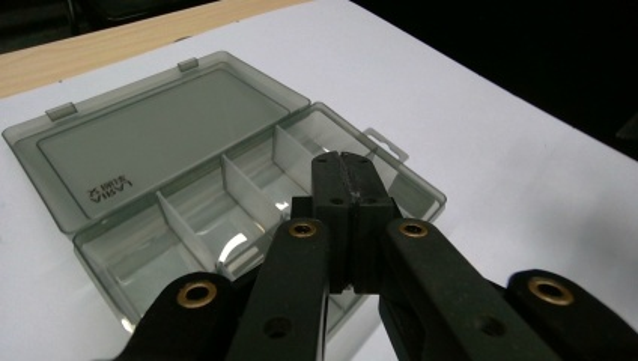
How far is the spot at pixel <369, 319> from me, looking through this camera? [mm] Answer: Roughly 213 mm.
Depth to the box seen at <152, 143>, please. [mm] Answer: About 262 mm.
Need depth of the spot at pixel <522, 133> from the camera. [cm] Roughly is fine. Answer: Close to 37 cm.
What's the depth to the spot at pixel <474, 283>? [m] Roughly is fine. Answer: The spot at pixel <474, 283> sits about 0.06 m away.
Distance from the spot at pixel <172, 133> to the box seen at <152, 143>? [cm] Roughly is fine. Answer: ~2 cm
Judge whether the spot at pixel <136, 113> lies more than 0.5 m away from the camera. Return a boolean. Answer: false
